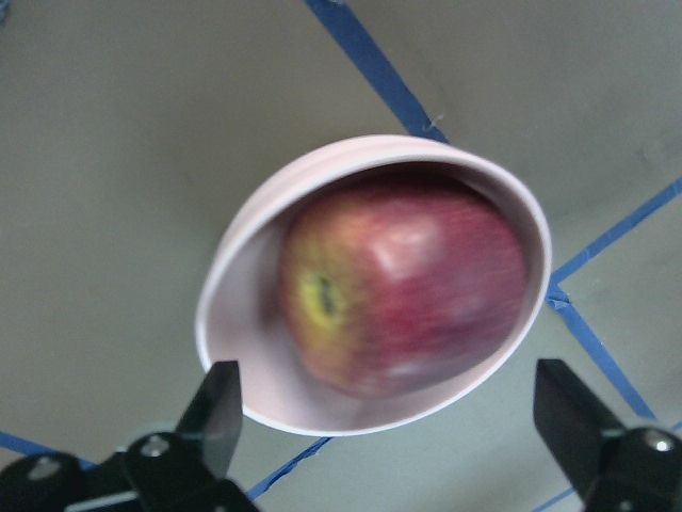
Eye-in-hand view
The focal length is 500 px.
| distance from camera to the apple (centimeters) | 14.9 |
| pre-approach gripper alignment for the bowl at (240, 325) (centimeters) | 5.6 left, then 0.2 up |
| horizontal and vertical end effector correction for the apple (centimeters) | 0.5 right, then 3.4 up |
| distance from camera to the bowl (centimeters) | 19.8 |
